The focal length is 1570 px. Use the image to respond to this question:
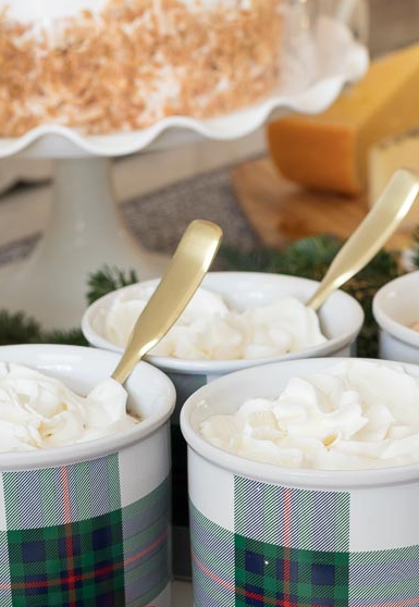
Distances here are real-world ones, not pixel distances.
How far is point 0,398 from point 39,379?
2 centimetres

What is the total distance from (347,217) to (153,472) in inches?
27.1

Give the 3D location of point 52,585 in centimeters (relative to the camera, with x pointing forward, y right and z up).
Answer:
(57, -6, -10)

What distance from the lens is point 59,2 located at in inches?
38.1

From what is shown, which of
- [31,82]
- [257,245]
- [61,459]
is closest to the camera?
[61,459]

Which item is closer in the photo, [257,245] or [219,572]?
[219,572]

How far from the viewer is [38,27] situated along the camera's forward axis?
3.18 ft

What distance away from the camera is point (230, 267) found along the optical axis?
93 cm

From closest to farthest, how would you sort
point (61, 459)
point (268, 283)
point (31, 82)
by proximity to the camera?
point (61, 459), point (268, 283), point (31, 82)

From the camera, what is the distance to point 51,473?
557 millimetres

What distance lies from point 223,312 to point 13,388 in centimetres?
13

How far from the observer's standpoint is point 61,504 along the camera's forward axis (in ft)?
1.85

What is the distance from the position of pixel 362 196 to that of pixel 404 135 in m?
0.07

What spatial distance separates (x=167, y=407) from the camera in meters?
0.59

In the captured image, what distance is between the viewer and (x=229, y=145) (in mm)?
1636

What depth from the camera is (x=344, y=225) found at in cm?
124

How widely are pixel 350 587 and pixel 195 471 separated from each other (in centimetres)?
7

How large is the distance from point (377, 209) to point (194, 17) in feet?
0.99

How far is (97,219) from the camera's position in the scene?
3.70 feet

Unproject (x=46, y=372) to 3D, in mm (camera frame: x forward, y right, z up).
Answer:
(654, -68, -29)

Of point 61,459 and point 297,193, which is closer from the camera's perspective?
point 61,459

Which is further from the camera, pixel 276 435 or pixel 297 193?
pixel 297 193

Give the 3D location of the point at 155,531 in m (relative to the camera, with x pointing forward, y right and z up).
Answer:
(0.60, -0.02, -0.09)
